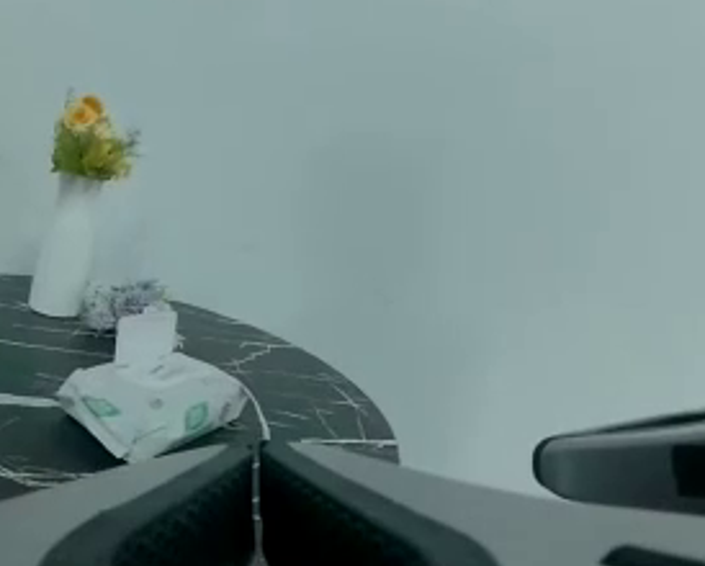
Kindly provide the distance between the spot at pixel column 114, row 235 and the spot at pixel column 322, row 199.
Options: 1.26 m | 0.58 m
0.58 m
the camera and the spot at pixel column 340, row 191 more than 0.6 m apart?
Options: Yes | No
Yes
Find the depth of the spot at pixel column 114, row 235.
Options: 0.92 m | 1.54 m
0.92 m
